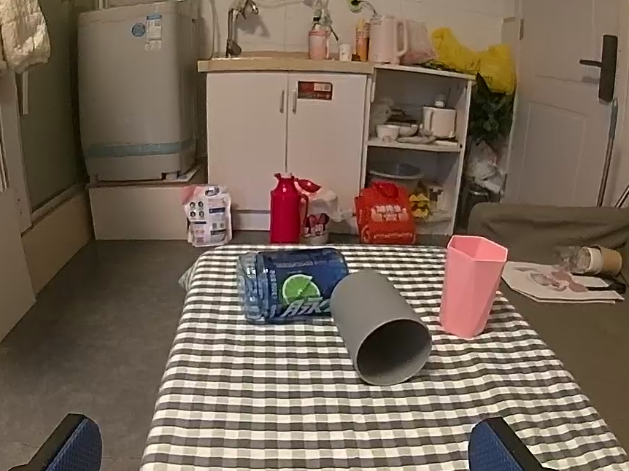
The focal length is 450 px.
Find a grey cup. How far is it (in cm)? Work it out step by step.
Location: (366, 304)
Edges: (341, 281), (411, 376)
Apparent size = √((411 - 341)² + (376 - 281)²) = 118 px
Physical size ≈ 11.2 cm
Distance from the camera = focal length · physical size / apparent size = 450 · 11.2 / 118 = 42.7 cm
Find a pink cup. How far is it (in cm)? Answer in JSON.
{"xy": [476, 262], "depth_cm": 40.7}
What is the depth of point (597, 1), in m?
1.121
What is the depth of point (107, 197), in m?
1.908
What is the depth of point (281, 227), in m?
1.711
